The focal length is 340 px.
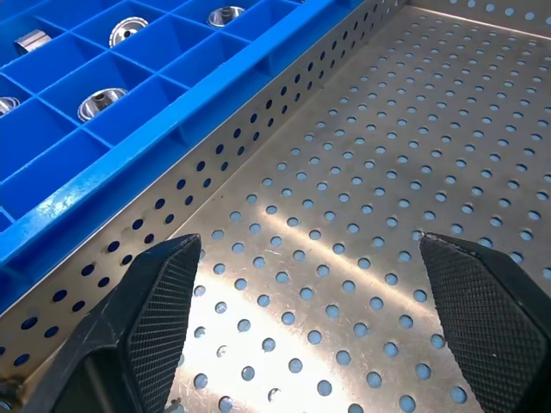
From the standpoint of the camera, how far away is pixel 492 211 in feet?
0.67

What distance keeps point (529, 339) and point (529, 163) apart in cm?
21.0

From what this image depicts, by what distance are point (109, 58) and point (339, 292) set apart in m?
0.22

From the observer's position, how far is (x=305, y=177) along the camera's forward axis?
0.23 metres

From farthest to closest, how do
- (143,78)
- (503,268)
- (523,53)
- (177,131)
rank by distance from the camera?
1. (523,53)
2. (143,78)
3. (177,131)
4. (503,268)

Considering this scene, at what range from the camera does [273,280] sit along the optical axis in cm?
19.2

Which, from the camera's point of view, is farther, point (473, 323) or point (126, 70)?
point (126, 70)

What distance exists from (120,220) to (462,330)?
0.498ft

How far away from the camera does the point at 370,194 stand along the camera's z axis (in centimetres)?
21.9

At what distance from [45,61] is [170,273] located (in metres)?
0.26

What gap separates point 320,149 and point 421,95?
99mm

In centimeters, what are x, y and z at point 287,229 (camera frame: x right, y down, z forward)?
(1.0, 1.5, 20.9)

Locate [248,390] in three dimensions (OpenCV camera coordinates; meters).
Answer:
(-0.011, 0.089, 0.162)

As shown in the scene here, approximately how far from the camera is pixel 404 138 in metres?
0.24

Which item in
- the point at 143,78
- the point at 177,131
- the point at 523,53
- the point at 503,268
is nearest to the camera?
the point at 503,268

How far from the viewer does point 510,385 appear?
64 millimetres

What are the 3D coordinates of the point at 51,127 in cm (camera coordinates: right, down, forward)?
(-14.4, -5.1, 22.1)

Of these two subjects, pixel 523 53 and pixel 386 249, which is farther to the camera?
pixel 523 53

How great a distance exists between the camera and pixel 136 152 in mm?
164

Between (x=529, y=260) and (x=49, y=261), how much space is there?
0.809 feet

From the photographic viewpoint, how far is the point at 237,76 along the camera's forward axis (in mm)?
198

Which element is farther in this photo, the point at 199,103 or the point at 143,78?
the point at 143,78

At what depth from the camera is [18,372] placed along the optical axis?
0.542 feet
